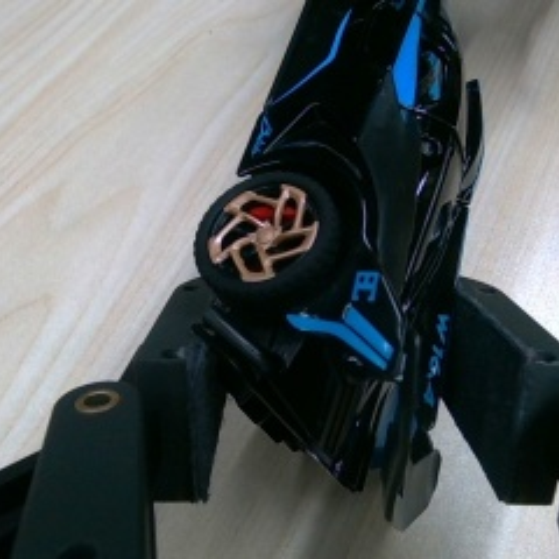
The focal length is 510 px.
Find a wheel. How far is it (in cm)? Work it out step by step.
Pixel: (266, 248)
Edges: (217, 294), (323, 189)
Span in the image = sqrt((323 - 217)^2 + (294 - 189)^2) = 149 px
Actual span: about 2.0 cm
Distance from the camera = focal length * actual span / span in the image = 510 * 2.0 / 149 = 6.8 cm
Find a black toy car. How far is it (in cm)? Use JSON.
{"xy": [327, 245], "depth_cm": 6.7}
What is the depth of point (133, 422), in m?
0.062
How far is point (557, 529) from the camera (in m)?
0.112
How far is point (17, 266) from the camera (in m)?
0.143
